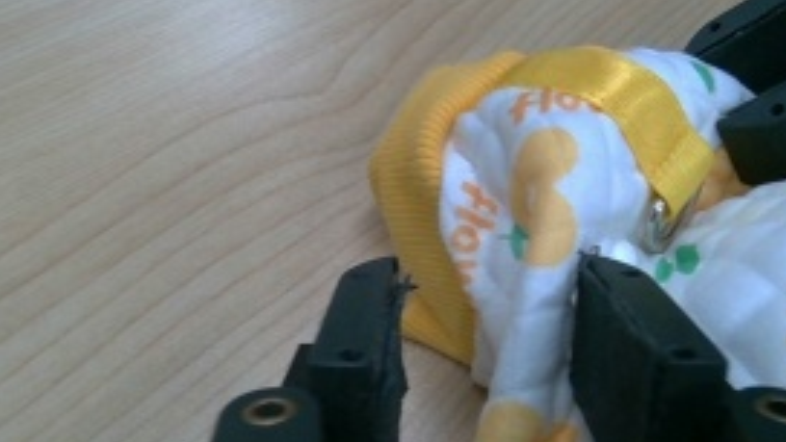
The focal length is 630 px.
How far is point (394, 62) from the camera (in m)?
0.21
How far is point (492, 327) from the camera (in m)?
0.11
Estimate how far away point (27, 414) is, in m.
0.14
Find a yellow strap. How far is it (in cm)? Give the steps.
Position in the image: (596, 76)
Opposite edges: (542, 52), (703, 175)
Size in pixels = √((703 − 542)² + (175 − 52)²) = 203 px
True size ≈ 4.0 cm
Depth = focal length × true size ÷ size in pixels = 630 × 4.0 ÷ 203 = 12.4 cm
